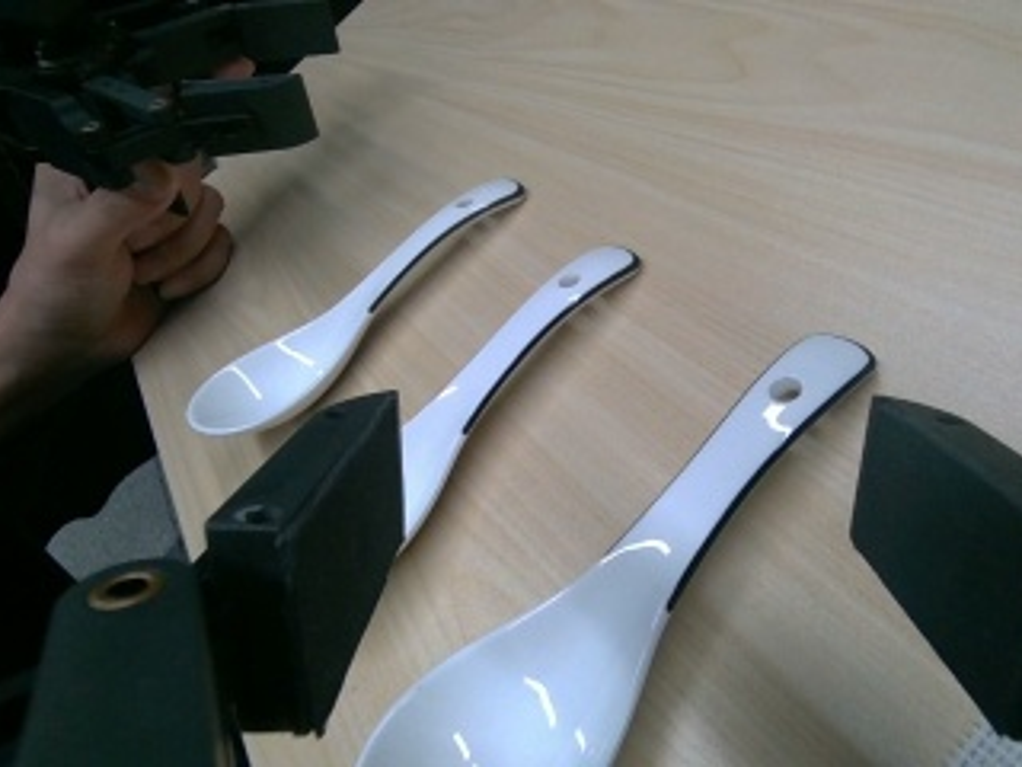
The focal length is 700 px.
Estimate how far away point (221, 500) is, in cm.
23.4
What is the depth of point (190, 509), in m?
0.240
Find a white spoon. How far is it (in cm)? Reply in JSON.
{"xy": [525, 701], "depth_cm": 13.1}
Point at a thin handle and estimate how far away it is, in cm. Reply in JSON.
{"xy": [822, 365], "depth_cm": 14.5}
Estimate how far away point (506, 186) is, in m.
0.242
